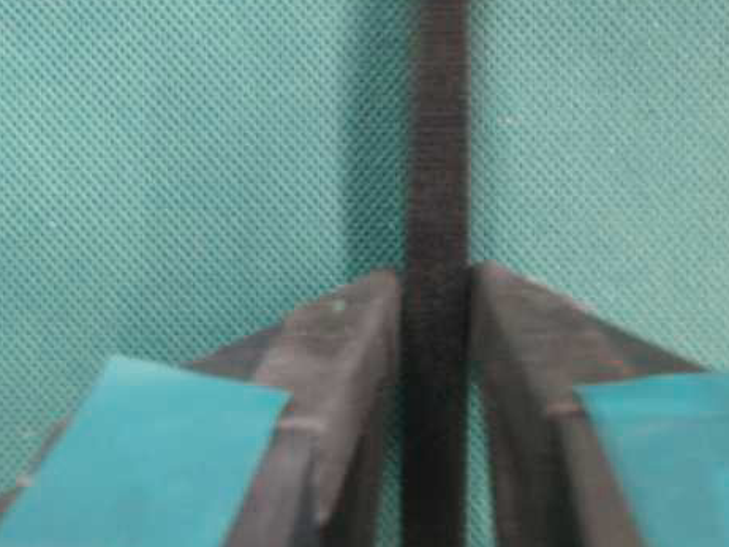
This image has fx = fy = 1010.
How far into the scene is the green cloth at [122, 87], counting from the camera?
0.146 m
How much distance separates the camera from the surface at [35, 98]?
0.147 m
What distance separates the surface at [355, 51] from the camera?
0.144 m
